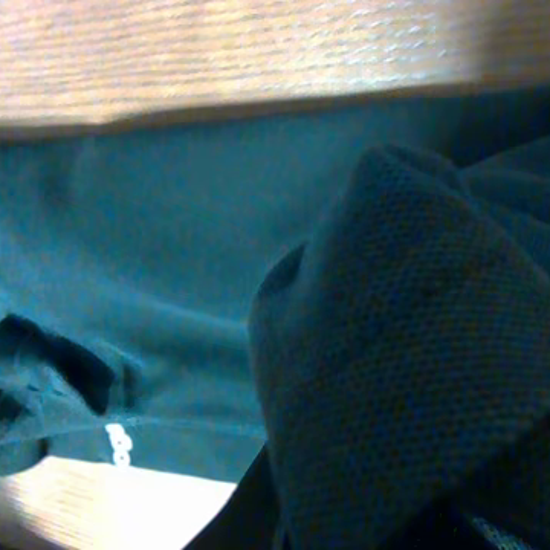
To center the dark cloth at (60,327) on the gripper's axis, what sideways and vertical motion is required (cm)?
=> Left: 12.3 centimetres / down: 4.3 centimetres
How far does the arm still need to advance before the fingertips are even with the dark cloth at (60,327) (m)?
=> 0.118 metres
